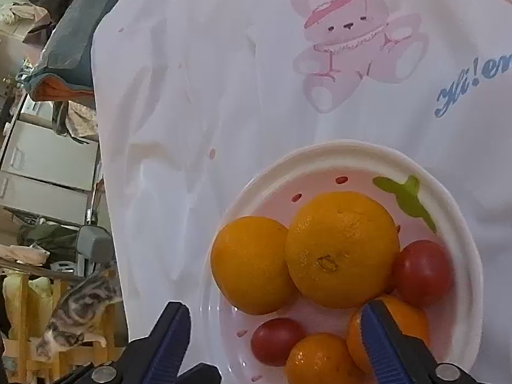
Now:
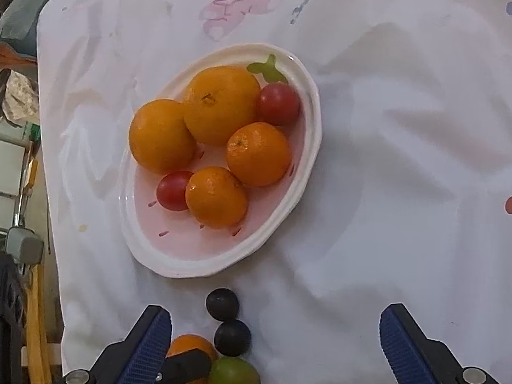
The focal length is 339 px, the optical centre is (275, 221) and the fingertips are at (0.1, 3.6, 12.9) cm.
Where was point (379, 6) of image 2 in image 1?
out of view
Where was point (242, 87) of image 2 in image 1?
[376, 251]
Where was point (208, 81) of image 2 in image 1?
[328, 231]
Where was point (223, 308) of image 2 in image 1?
out of view
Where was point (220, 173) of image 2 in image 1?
[334, 353]
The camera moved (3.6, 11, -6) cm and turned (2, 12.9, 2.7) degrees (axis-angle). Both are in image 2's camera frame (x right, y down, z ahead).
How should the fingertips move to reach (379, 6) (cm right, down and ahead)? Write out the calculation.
Match in image 1: out of view, so can't triangulate
Estimated depth ≈ 19.9 cm
Right of the camera ≈ 7.4 cm
Down from the camera ≈ -15.5 cm
Offset = (right, down, depth) − fingertips = (7.4, -15.5, 19.9) − (0.1, 3.6, 12.9) = (7.3, -19.1, 7.0) cm
Between the fingers? no
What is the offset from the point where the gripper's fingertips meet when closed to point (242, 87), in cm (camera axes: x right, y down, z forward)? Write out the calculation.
Match in image 1: (376, 251)
Lens distortion: small
With the camera's turn undone = (376, 251) rotated by (-2, -12.9, -2.7) degrees = (299, 259)
Parallax in y = 259 − 87 = 172 px
Pixels from centre = 259 − 221 = 38 px
Depth = (focal length × move down − pixels from centre × move ahead) / parallax = (339 × 11 − 38 × (-6)) / 172 = (3729 − (-228)) / 172 = 3957 / 172 = 23.0 cm
Right of the camera ≈ -2.4 cm
Down from the camera ≈ -9.6 cm
Offset = (right, down, depth) − fingertips = (-2.4, -9.6, 23.0) − (0.1, 3.6, 12.9) = (-2.5, -13.2, 10.1) cm
Between the fingers? no
